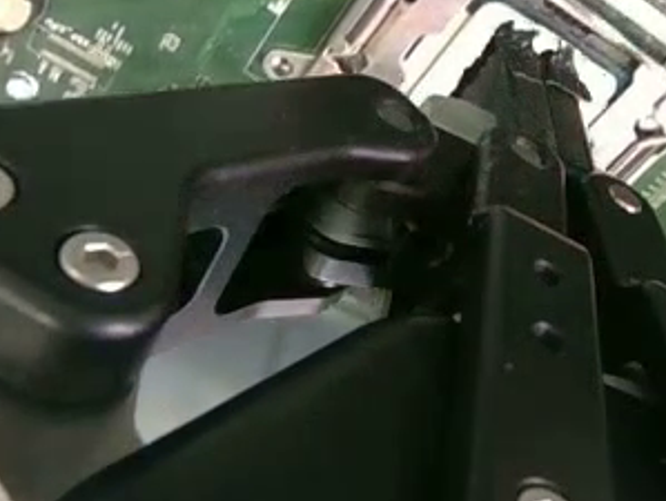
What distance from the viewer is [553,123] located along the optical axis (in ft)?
0.446

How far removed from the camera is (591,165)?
133 millimetres

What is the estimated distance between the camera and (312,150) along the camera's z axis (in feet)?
0.322

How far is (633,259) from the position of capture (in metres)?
0.108

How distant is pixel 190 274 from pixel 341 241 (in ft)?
0.073

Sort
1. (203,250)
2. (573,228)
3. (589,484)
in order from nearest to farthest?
(589,484) → (203,250) → (573,228)

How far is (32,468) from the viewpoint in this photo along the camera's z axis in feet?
0.231

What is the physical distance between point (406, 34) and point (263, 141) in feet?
0.366

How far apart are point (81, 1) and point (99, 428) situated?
6.49 inches

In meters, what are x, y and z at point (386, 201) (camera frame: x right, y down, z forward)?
(0.007, -0.006, 0.109)

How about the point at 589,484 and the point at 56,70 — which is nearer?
the point at 589,484

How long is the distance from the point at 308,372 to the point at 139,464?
1.7 cm

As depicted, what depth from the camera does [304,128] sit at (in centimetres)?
10.0

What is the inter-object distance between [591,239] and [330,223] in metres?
0.034

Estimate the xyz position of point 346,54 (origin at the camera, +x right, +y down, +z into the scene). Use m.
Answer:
(0.003, -0.046, 0.205)

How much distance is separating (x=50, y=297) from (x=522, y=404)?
0.038m

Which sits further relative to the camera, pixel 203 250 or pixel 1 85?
pixel 1 85

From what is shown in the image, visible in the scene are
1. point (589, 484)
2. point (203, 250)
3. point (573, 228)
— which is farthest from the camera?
point (573, 228)

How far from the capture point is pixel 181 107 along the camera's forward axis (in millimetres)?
94

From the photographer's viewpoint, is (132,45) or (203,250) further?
(132,45)

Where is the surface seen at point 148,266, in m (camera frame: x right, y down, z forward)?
(-0.015, 0.001, 0.076)

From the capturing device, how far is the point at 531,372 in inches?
3.03

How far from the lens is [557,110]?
14.1 centimetres
